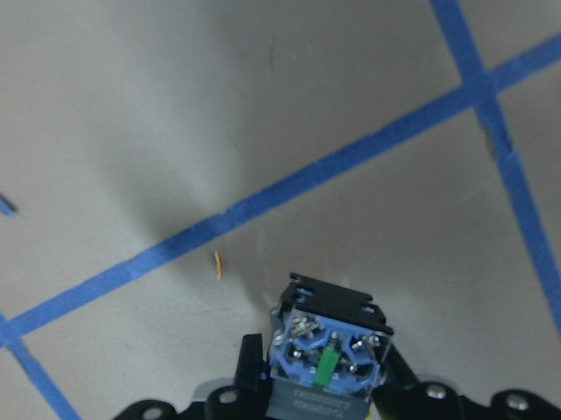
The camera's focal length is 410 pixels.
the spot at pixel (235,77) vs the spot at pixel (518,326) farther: spot at pixel (518,326)
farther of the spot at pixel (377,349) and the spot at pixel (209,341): spot at pixel (209,341)
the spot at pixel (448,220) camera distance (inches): 7.2
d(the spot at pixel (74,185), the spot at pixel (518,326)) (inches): 8.5
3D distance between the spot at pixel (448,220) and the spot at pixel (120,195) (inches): 5.8
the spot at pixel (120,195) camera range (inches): 7.0
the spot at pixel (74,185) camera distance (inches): 7.0
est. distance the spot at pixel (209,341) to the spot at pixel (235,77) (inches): 4.8
